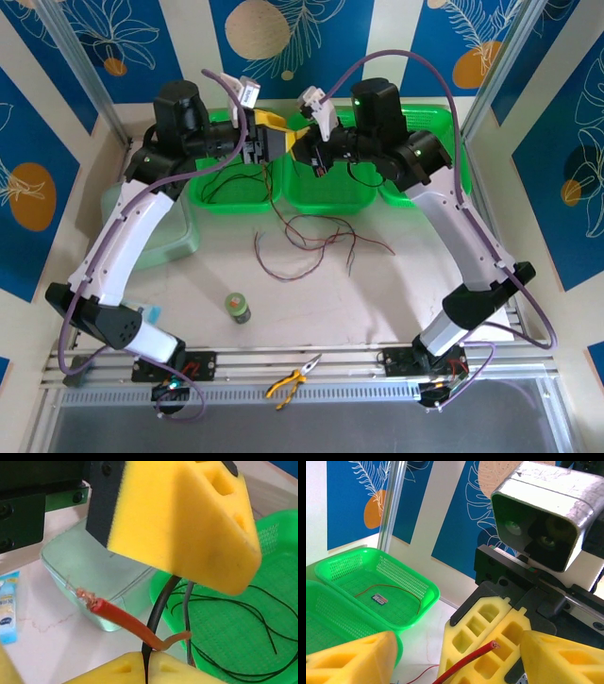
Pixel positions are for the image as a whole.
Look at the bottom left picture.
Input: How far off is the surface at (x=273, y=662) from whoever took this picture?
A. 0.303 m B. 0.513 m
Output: B
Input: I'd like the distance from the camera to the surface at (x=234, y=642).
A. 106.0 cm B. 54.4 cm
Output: B
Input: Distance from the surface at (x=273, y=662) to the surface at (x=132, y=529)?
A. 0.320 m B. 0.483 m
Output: B
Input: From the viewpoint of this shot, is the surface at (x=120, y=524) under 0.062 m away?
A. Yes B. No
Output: B
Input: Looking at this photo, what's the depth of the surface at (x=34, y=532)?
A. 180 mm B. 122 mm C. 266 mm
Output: B
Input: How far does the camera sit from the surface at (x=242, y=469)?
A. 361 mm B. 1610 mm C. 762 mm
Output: C
